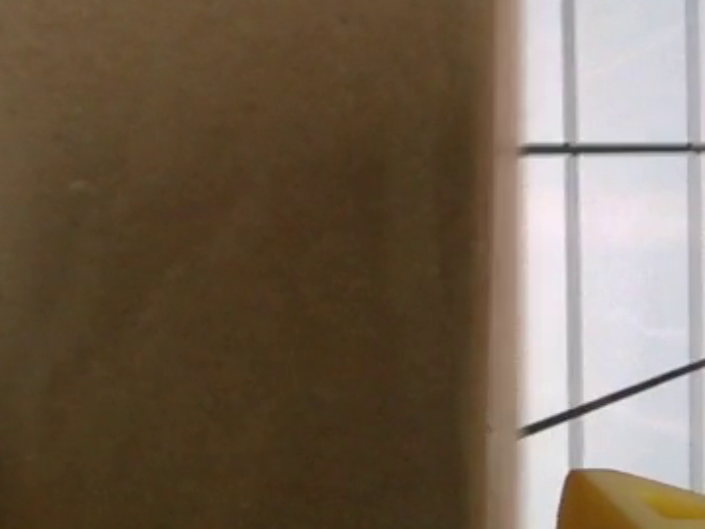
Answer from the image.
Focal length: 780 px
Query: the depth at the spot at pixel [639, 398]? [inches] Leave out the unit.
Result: 13.4
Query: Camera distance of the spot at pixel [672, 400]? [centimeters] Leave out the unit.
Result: 36.0
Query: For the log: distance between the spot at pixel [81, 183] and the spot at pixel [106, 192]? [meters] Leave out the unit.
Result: 0.002
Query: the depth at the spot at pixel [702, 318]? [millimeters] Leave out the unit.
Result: 376
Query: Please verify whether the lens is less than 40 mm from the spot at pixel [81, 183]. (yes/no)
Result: No.
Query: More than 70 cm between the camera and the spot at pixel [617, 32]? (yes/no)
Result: No.
